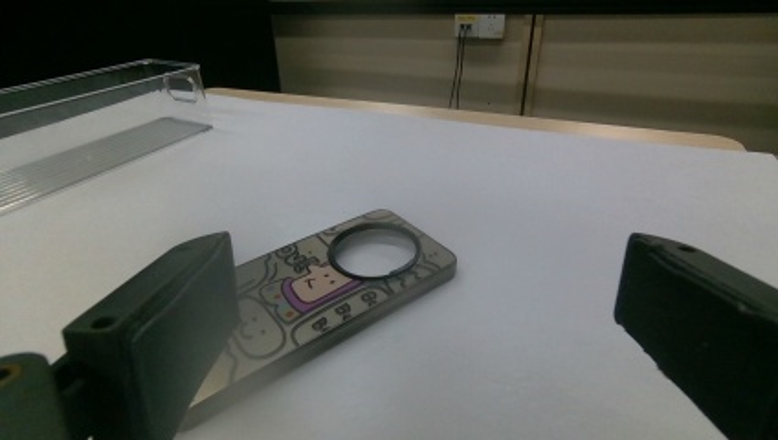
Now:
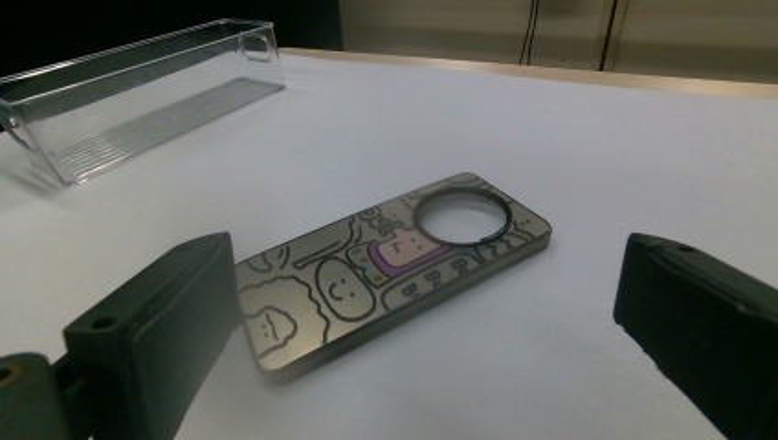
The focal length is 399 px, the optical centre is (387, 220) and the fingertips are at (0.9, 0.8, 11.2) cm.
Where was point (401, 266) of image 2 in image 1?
[313, 301]
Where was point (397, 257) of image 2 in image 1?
[309, 293]
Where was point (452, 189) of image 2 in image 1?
[367, 225]
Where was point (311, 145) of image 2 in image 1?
[234, 185]
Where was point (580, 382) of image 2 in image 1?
[477, 402]
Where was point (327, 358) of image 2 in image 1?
[234, 399]
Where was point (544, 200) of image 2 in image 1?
[453, 234]
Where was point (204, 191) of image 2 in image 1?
[117, 233]
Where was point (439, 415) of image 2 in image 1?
out of view
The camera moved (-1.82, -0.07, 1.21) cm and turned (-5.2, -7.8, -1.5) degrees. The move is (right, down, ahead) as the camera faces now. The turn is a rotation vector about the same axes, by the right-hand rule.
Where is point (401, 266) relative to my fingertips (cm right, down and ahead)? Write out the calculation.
Same point in image 1: (313, 301)
Lens distortion: small
Without the rotation = (313, 301) rotated by (5.2, 7.8, 1.5) degrees = (367, 262)
Disparity in x = 367 − 401 = -34 px
Pixels from centre = 367 − 387 = -20 px
Depth = (focal length × move right − pixels from centre × move ahead) / disparity = (399 × (-1.82) − (-20) × 1.21) / (-34) = (-726.18 − (-24.2)) / (-34) = -701.98 / (-34) = 20.6 cm
Right of the camera = (x − centre x) × depth / focal length = (401 − 387) × 20.6 / 399 = 0.7 cm
Down from the camera = (y − centre y) × depth / focal length = (266 − 220) × 20.6 / 399 = 2.4 cm
From the fingertips = (right, down, depth) − fingertips = (0.7, 2.4, 20.6) − (0.9, 0.8, 11.2) = (-0.2, 1.6, 9.4) cm
Between the fingers? no
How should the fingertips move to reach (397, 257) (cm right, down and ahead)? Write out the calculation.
Same point in image 1: (309, 293)
Lens distortion: small
Without the rotation = (309, 293) rotated by (5.2, 7.8, 1.5) degrees = (364, 254)
Disparity in x = 364 − 397 = -33 px
Pixels from centre = 364 − 387 = -23 px
Depth = (focal length × move right − pixels from centre × move ahead) / disparity = (399 × (-1.82) − (-23) × 1.21) / (-33) = (-726.18 − (-27.83)) / (-33) = -698.35 / (-33) = 21.2 cm
Right of the camera = (x − centre x) × depth / focal length = (397 − 387) × 21.2 / 399 = 0.5 cm
Down from the camera = (y − centre y) × depth / focal length = (257 − 220) × 21.2 / 399 = 2.0 cm
From the fingertips = (right, down, depth) − fingertips = (0.5, 2.0, 21.2) − (0.9, 0.8, 11.2) = (-0.4, 1.2, 10.0) cm
Between the fingers? no
